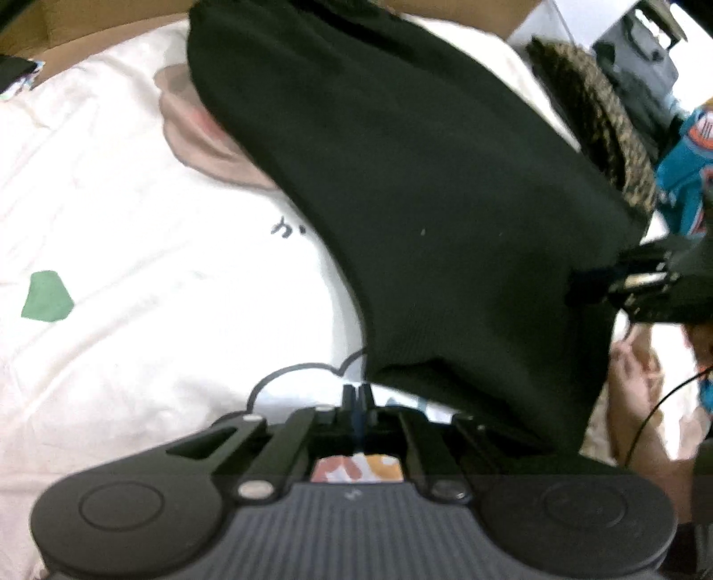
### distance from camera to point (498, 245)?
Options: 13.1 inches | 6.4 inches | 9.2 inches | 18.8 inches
9.2 inches

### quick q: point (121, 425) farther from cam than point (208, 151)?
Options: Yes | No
No

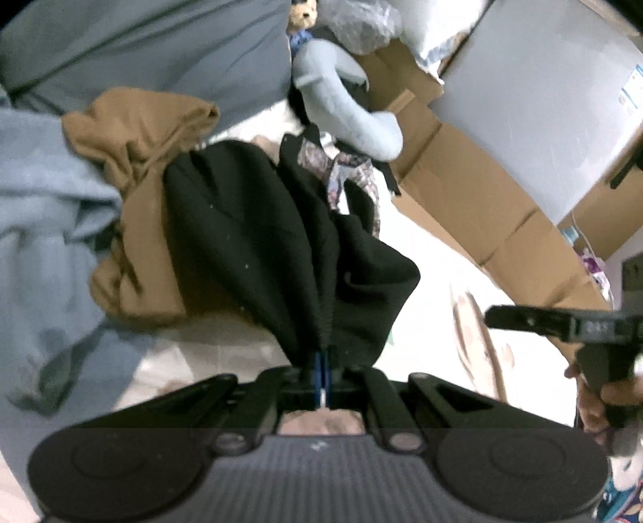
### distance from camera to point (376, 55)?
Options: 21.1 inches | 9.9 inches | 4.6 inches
21.1 inches

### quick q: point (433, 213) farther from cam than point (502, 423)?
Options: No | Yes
Yes

